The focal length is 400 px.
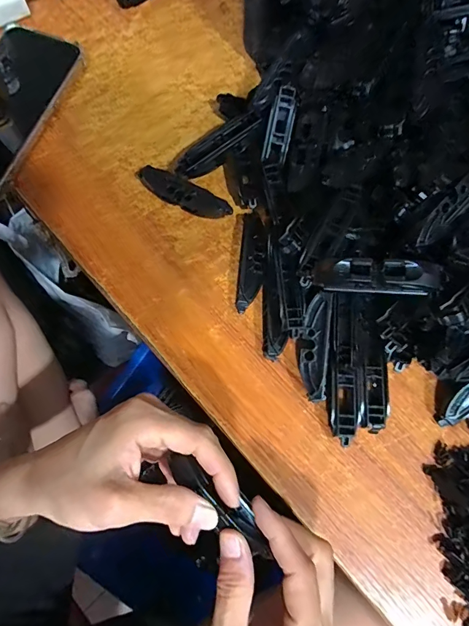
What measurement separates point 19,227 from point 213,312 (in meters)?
0.52

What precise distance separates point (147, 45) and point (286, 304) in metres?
0.30

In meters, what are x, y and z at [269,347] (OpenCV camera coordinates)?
(0.025, 0.025, 0.286)

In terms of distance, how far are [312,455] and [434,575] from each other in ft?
0.34

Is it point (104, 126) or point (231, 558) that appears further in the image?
point (104, 126)

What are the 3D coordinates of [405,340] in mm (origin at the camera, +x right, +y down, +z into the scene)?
(115, 19, 269)

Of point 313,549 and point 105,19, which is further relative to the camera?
point 105,19

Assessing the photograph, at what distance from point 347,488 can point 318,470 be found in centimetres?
2.2

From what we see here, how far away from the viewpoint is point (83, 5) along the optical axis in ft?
1.31

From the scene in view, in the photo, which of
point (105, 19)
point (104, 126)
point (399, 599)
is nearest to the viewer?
point (399, 599)

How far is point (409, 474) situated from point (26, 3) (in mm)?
525

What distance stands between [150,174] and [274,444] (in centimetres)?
23.0

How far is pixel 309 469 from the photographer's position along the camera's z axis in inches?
10.90

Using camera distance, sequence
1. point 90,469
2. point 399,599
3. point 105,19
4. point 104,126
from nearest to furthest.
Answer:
point 90,469, point 399,599, point 104,126, point 105,19

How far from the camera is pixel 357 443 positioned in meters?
0.28

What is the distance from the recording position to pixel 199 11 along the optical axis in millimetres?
400

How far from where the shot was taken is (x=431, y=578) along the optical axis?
25.8 cm

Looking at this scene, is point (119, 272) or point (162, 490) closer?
point (162, 490)

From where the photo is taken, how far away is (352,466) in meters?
0.28

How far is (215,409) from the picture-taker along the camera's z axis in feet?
0.94

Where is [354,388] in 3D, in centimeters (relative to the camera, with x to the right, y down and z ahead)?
(8.2, 5.2, 27.5)

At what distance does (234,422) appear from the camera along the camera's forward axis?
0.28 meters

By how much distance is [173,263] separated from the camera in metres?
0.32
